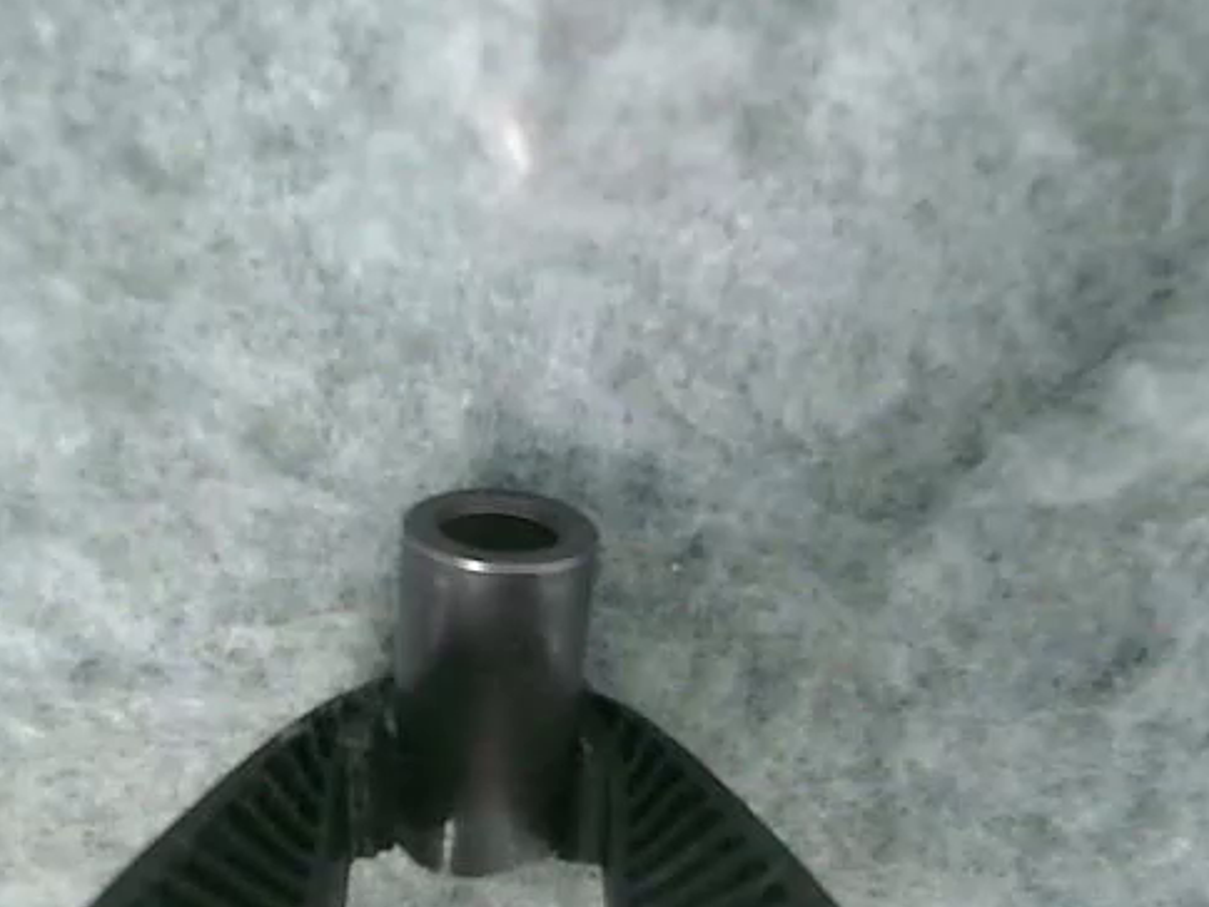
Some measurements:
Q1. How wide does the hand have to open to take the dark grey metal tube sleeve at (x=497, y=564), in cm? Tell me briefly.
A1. Around 1.8 cm across.

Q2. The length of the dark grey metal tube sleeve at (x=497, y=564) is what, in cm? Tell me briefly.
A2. Roughly 3.8 cm.

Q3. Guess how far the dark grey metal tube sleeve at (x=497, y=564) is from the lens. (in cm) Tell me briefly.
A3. 9.9 cm.

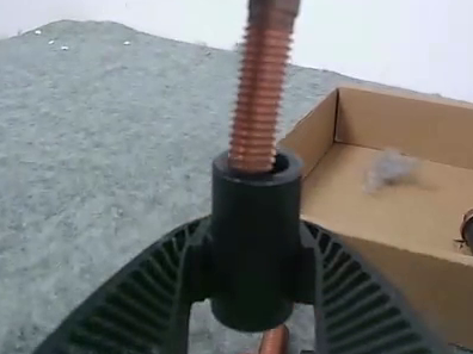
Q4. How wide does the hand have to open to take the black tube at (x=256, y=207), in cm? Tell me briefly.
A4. Around 1.8 cm across.

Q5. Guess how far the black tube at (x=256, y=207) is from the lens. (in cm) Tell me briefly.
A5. 10.3 cm.

